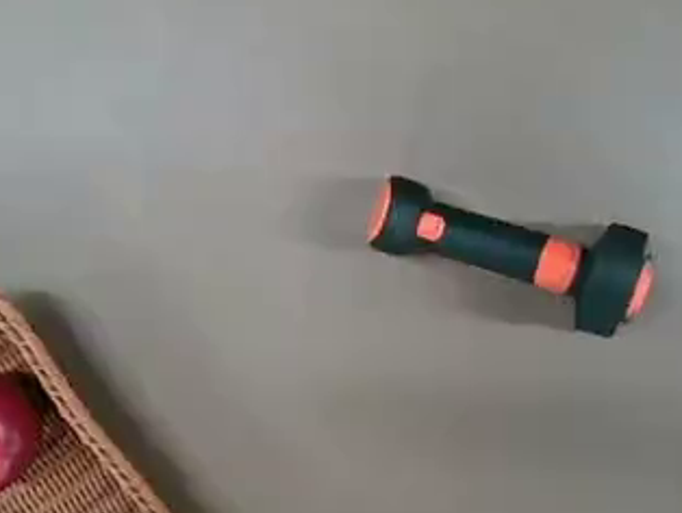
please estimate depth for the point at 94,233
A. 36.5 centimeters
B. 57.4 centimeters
B. 57.4 centimeters
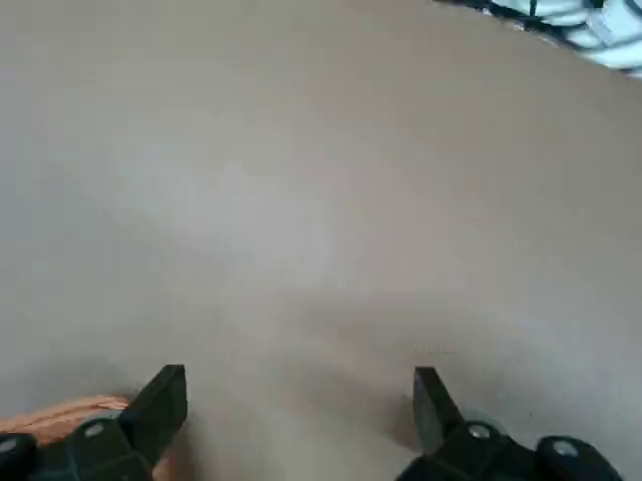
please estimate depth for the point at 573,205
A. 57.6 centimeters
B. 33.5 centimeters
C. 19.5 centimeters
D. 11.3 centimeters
B. 33.5 centimeters
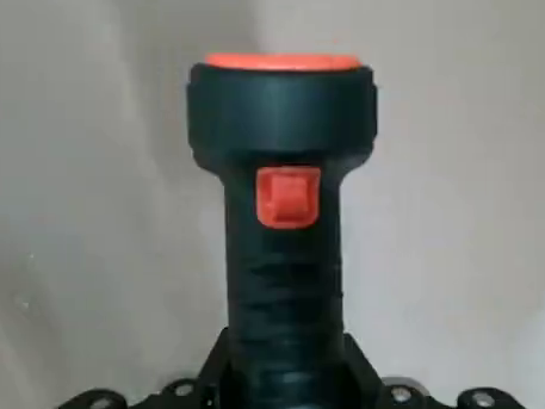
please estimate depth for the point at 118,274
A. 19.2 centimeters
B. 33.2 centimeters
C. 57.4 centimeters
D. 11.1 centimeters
B. 33.2 centimeters
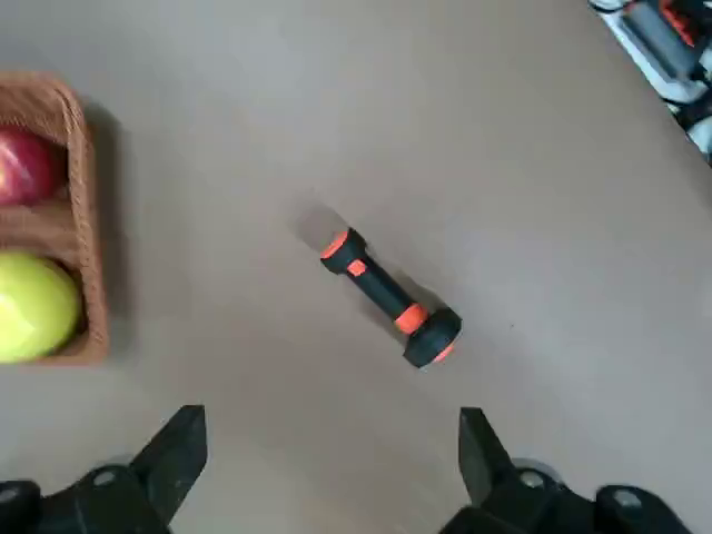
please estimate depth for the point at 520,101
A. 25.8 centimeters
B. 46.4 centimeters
B. 46.4 centimeters
